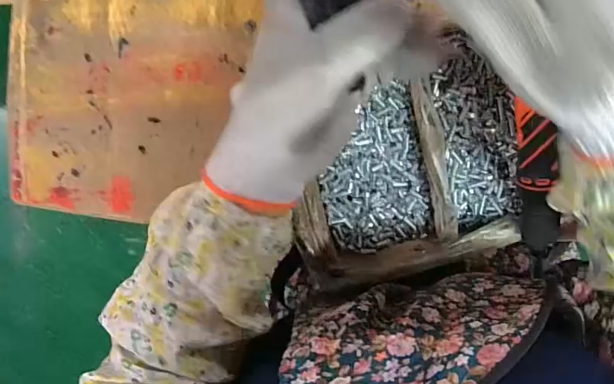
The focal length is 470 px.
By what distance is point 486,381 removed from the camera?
20.4cm

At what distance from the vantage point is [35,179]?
15.29 inches

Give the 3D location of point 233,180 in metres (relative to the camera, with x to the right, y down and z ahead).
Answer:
(-0.040, -0.006, 0.253)

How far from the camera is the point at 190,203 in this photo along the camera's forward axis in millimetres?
273

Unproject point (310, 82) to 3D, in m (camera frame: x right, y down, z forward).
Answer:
(0.002, -0.054, 0.231)

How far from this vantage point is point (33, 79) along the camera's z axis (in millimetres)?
365

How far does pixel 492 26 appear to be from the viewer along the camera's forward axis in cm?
14.7

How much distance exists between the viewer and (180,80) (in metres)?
0.365

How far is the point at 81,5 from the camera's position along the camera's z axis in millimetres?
349

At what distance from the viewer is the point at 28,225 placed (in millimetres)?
1175

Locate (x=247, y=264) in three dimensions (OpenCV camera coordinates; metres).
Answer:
(-0.035, 0.044, 0.280)

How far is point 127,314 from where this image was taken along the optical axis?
0.984 feet
